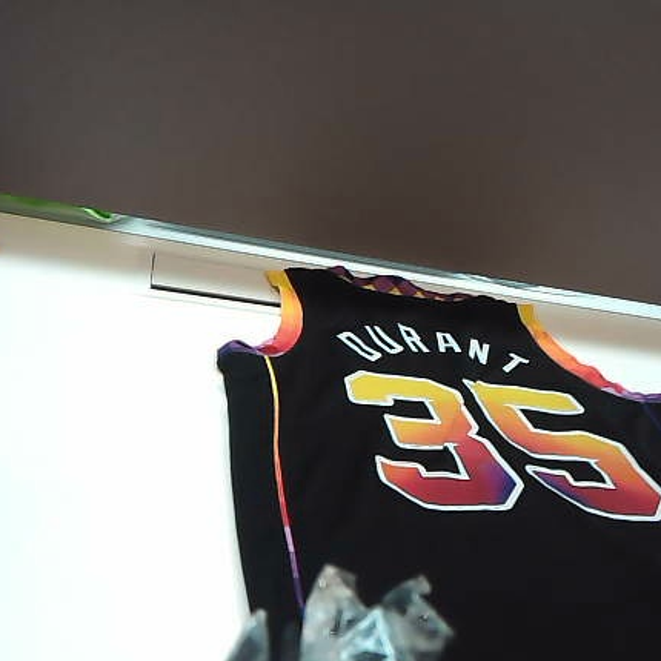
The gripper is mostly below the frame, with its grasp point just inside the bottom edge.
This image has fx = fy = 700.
The jersey @ (626, 583), left or right of the fingertips, and how much? A rough figure will do. Tell me briefly.
=> 0.17 meters to the right or so.
How far must the end effector move forward until its tips are level with the jersey @ (626, 583)? A rough figure will do. Tell me briefly.
=> Roughly 0.24 meters.
